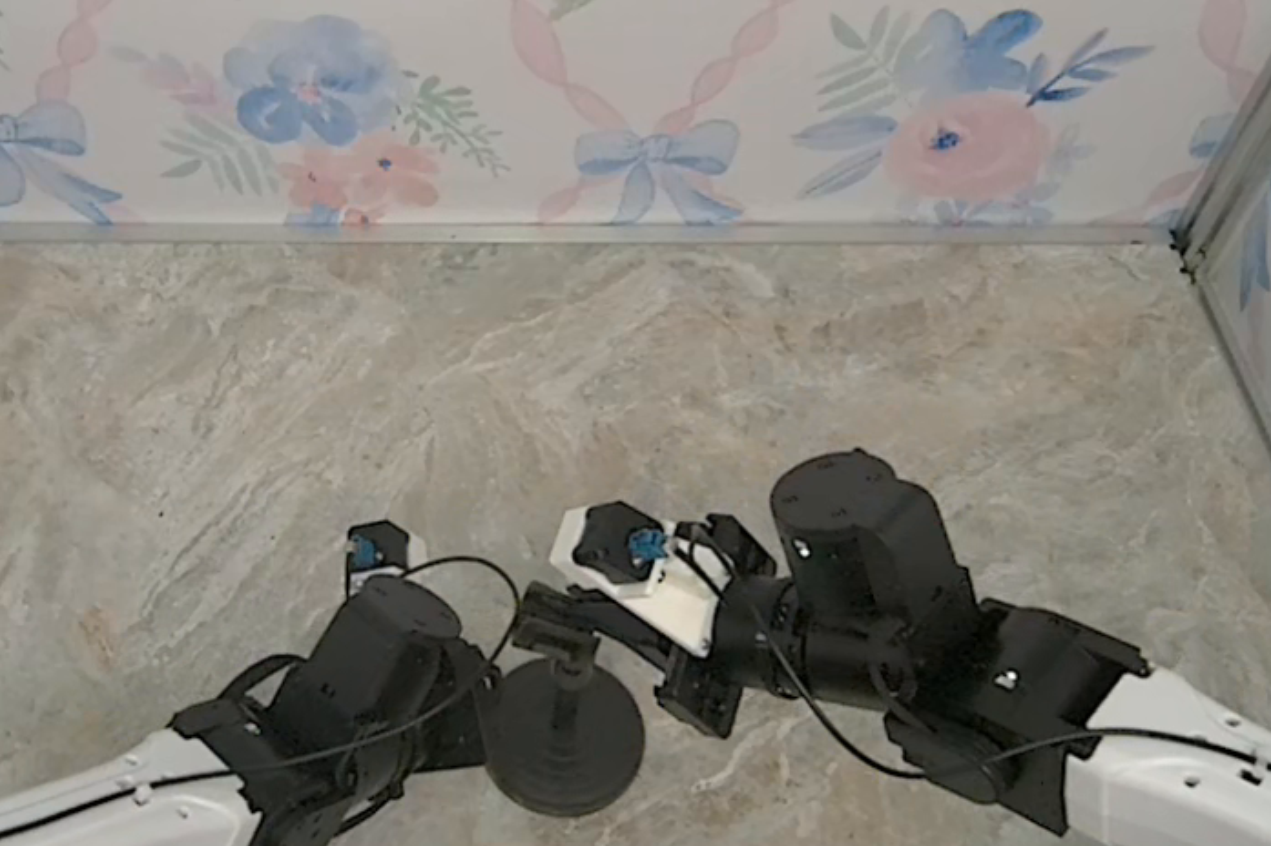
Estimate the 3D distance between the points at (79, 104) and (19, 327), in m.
0.197
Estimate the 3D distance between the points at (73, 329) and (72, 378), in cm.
5.0
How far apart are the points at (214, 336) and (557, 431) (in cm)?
30.3
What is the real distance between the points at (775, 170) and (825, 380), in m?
0.212
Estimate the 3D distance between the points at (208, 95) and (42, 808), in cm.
74.3
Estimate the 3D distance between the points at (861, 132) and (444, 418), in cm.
44.6
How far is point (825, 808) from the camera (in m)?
0.904
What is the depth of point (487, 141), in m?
1.195
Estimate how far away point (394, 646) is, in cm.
67.2
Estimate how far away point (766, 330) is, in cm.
116.6
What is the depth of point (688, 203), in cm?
125.7
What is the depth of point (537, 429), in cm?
109.9
